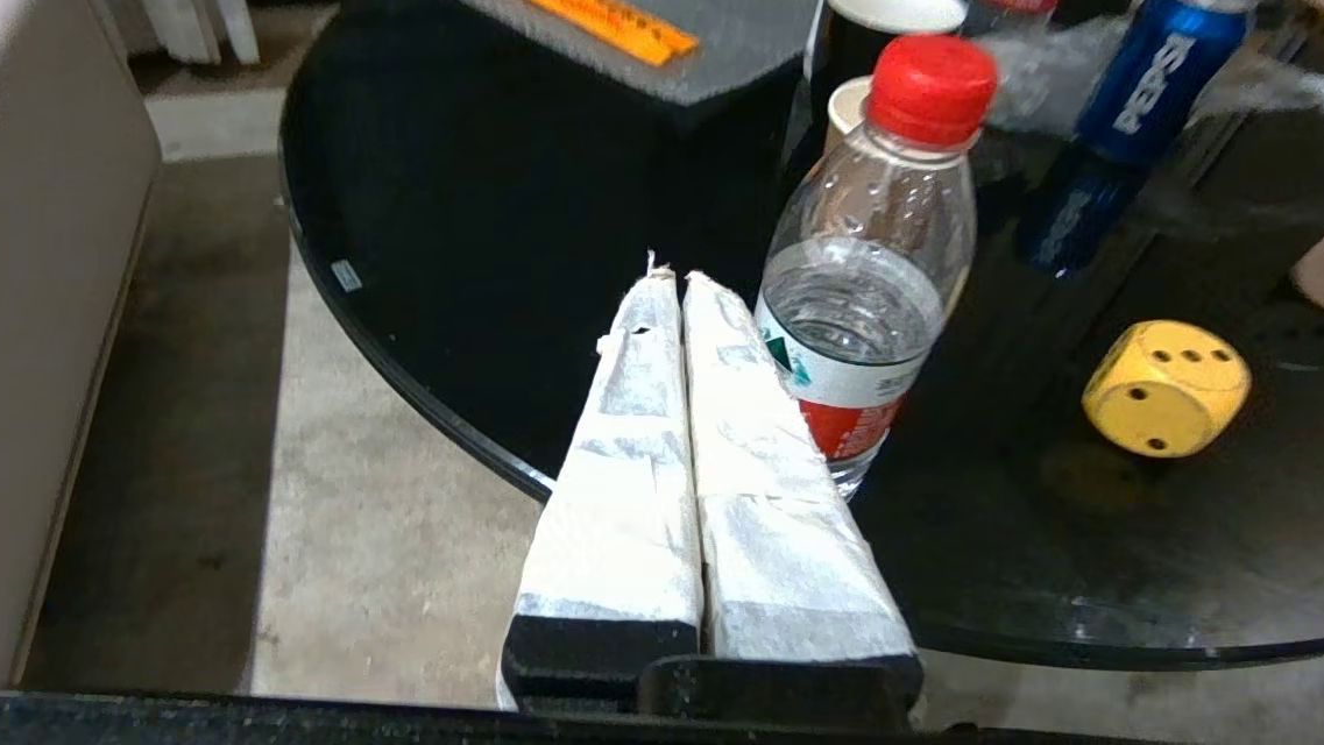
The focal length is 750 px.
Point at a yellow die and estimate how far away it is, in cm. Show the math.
Position in the image: (1166, 387)
Edges: (1125, 450), (1208, 331)
Span in pixels = √((1208 − 1125)² + (450 − 331)²) = 145 px
Physical span ≈ 6.9 cm
Distance from the camera = focal length × physical span ÷ span in pixels = 750 × 6.9 ÷ 145 = 35.7 cm
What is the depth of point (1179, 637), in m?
0.319
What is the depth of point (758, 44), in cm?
66.0
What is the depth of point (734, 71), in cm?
62.5
